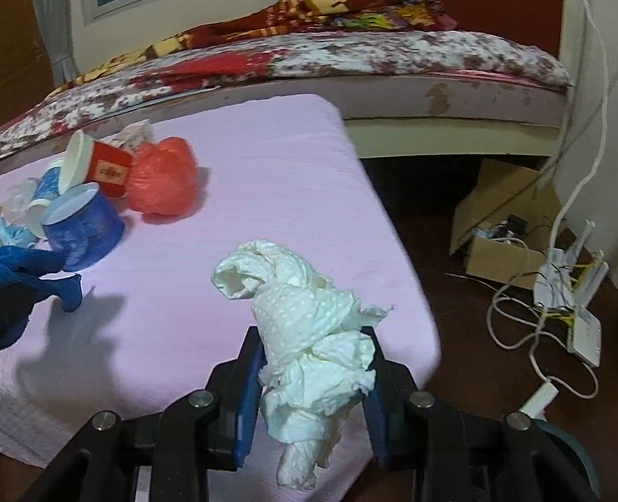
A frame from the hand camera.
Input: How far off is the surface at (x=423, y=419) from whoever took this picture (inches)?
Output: 2.7 inches
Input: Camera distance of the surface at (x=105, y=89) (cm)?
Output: 57.2 centimeters
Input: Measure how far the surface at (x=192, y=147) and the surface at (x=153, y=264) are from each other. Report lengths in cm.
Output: 24.2 centimeters
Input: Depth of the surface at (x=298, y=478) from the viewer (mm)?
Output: 81 millimeters
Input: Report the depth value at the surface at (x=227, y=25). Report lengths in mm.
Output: 1313 millimeters
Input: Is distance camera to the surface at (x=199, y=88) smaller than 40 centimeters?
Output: nope
